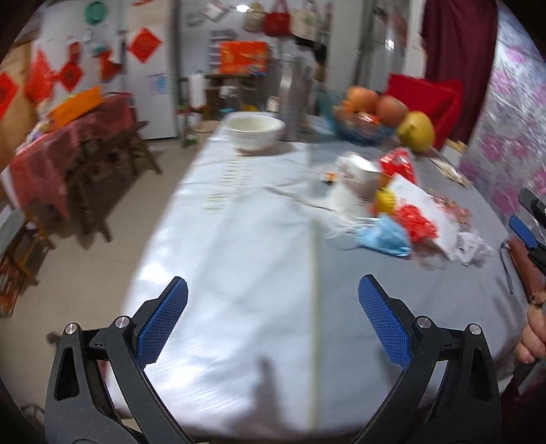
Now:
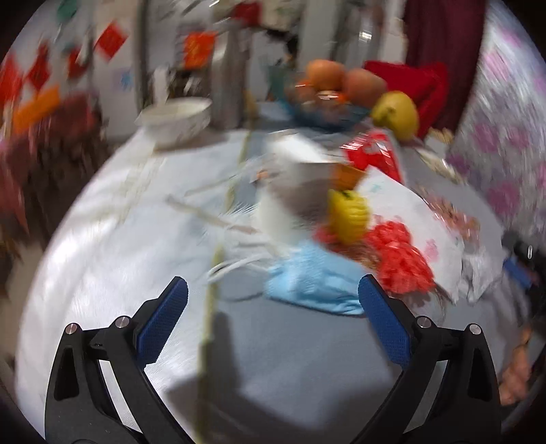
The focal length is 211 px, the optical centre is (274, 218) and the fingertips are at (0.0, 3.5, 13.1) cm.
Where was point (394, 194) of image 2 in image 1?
[411, 191]
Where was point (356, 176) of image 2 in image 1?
[387, 179]
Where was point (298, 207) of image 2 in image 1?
[361, 195]
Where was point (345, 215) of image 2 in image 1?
[383, 201]
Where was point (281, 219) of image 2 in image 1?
[351, 201]
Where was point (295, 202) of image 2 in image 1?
[360, 192]
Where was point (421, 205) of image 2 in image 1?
[428, 199]
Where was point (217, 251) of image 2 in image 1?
[312, 219]
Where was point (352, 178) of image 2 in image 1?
[385, 180]
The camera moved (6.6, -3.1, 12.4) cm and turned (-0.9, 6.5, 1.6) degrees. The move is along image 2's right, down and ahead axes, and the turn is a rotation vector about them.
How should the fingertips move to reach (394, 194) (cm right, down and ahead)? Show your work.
Match in image 1: (411, 191)
Lens distortion: too large to triangulate
Depth by eye ≈ 19.9 cm
Right of the camera ≈ 12.9 cm
Down from the camera ≈ -2.6 cm
From the fingertips = (right, down, depth) − fingertips = (12.9, -2.6, 19.9) − (0.0, 3.5, 13.1) = (12.9, -6.1, 6.8) cm
If I closed now, would that point be between the fingertips? no
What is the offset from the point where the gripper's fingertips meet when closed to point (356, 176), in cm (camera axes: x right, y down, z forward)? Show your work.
Match in image 1: (387, 179)
Lens distortion: too large to triangulate
Depth by eye ≈ 21.6 cm
Right of the camera ≈ 9.0 cm
Down from the camera ≈ -4.6 cm
From the fingertips = (right, down, depth) − fingertips = (9.0, -4.6, 21.6) − (0.0, 3.5, 13.1) = (9.0, -8.1, 8.5) cm
If I closed now, would that point be between the fingertips? no
